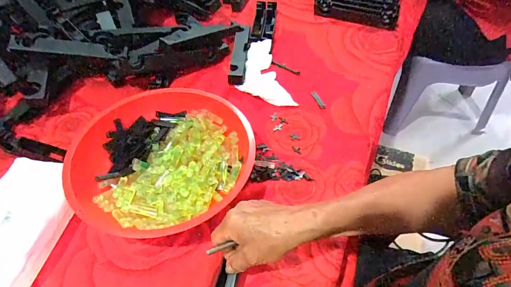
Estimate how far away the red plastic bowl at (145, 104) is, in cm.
46.3
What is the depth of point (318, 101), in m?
0.58
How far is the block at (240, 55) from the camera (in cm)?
66.4
